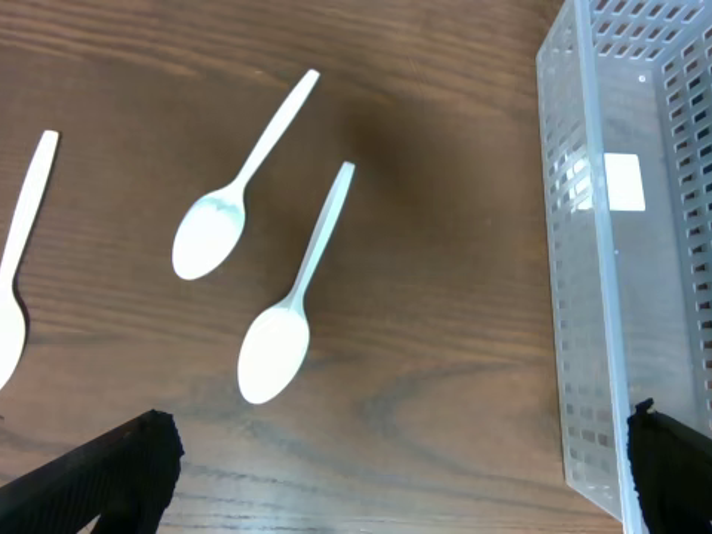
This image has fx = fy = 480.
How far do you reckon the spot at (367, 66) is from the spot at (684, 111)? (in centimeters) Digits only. 23.9
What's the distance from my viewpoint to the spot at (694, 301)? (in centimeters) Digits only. 32.1
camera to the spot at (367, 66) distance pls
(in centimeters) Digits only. 35.3
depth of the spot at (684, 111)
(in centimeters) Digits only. 33.6
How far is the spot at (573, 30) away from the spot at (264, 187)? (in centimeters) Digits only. 22.3
